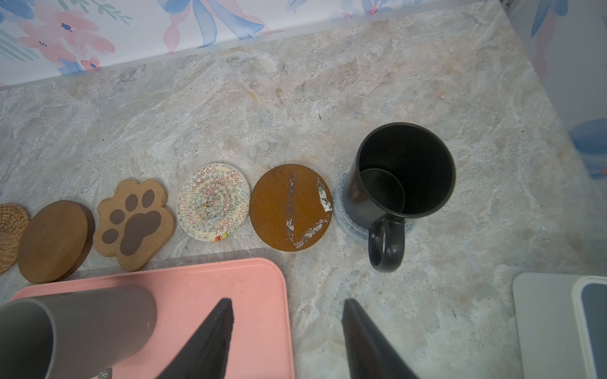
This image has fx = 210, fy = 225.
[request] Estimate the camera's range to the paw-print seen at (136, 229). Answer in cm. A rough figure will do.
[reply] 30 centimeters
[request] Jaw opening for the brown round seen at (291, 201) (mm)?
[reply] 107 millimeters
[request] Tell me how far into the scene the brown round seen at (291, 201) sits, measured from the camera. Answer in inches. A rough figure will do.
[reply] 11 inches
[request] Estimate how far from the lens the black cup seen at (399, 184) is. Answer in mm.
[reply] 265 millimeters
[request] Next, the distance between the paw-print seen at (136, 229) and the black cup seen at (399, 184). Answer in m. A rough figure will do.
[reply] 0.36 meters
